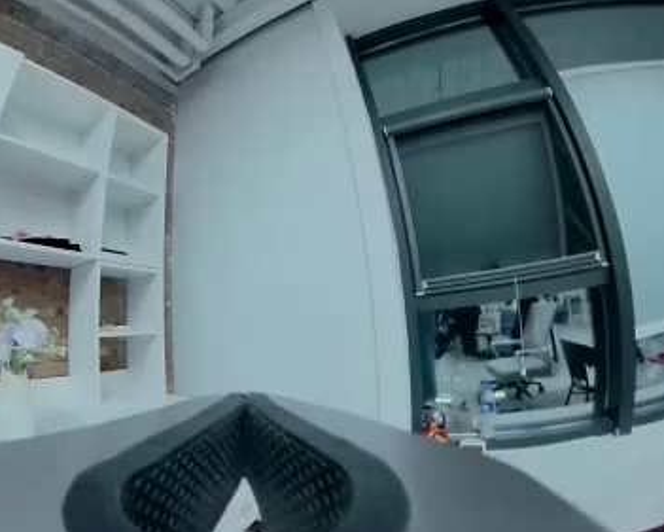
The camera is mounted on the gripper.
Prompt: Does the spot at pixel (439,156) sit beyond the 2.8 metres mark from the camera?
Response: no

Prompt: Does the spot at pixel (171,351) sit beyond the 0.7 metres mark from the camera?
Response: yes

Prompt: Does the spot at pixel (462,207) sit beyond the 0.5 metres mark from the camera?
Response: yes

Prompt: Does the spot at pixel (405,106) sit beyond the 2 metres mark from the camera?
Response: no

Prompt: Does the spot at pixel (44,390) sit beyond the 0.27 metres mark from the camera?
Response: yes

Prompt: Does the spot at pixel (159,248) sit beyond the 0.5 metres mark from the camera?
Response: yes

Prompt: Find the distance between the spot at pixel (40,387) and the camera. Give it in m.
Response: 0.60

